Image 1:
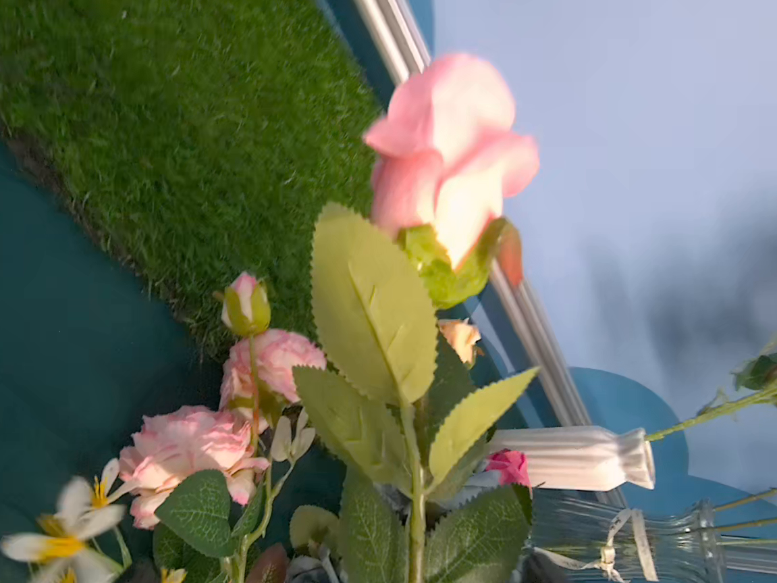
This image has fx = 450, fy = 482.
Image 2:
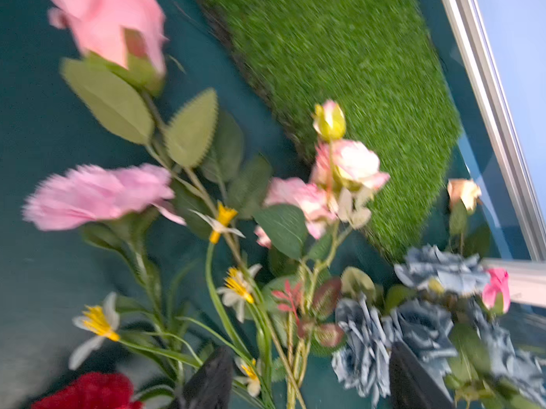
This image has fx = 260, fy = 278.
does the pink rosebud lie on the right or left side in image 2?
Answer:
left
